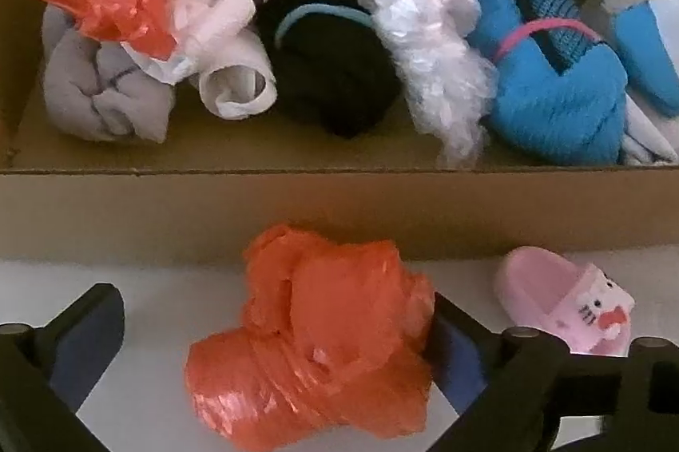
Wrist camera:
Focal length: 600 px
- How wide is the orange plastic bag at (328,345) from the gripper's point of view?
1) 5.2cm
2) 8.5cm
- 1) 5.2cm
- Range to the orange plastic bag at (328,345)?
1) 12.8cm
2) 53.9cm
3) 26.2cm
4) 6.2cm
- 1) 12.8cm
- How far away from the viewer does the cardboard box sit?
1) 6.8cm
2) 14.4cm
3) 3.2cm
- 2) 14.4cm
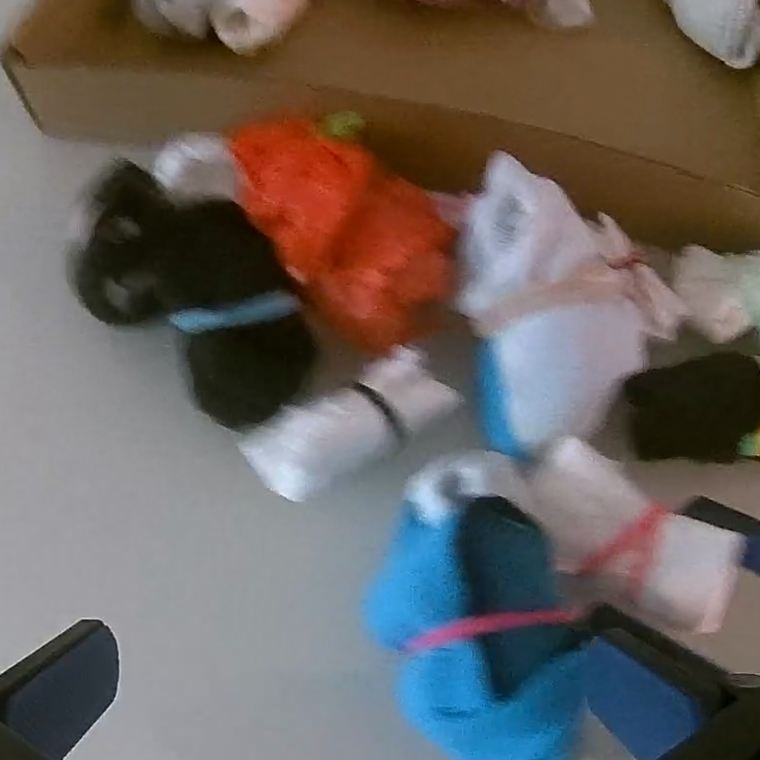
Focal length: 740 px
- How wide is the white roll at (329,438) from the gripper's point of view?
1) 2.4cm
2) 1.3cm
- 1) 2.4cm
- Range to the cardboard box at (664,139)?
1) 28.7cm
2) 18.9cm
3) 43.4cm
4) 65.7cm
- 1) 28.7cm
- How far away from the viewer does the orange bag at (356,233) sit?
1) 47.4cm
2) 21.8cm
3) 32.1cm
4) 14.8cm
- 2) 21.8cm
